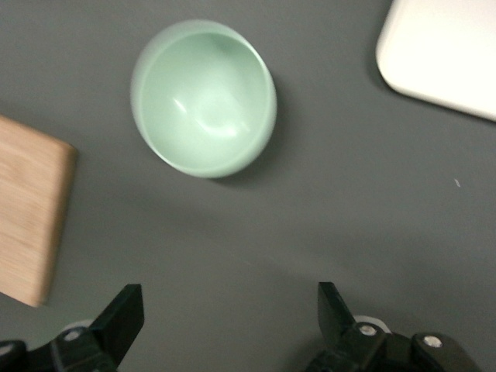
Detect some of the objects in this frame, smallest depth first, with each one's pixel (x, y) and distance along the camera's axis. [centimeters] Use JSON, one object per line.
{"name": "light green bowl", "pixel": [203, 98], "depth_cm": 32.7}
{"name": "wooden cutting board", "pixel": [36, 168], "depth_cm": 37.4}

